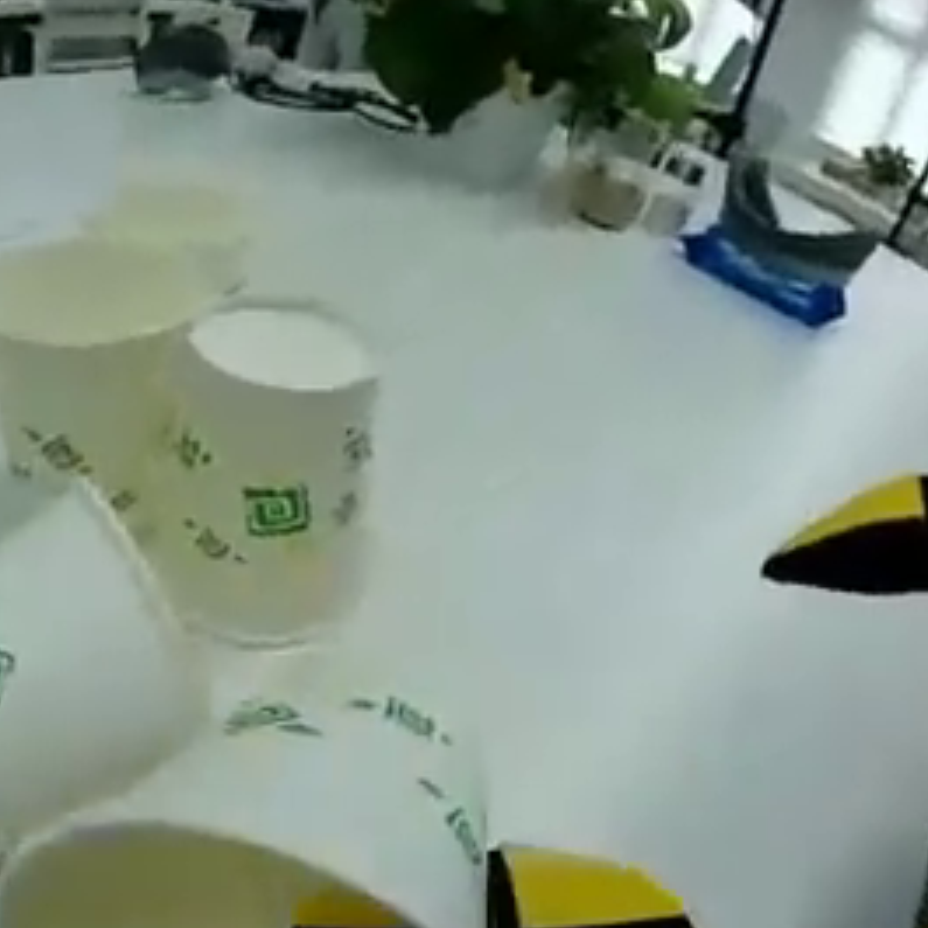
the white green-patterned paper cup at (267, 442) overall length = 4 inches
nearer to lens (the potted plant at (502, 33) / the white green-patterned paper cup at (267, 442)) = the white green-patterned paper cup
